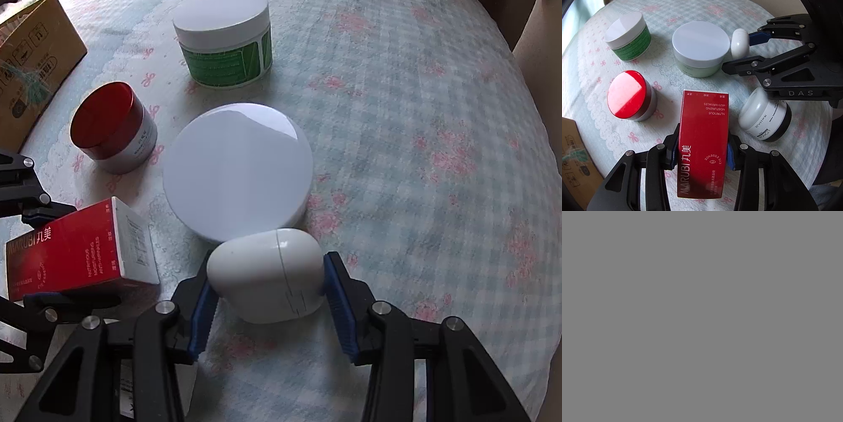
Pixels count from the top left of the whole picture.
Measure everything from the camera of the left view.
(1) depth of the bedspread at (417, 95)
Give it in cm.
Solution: 16.6 centimetres
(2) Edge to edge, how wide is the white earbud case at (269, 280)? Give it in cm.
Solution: 4.1 centimetres
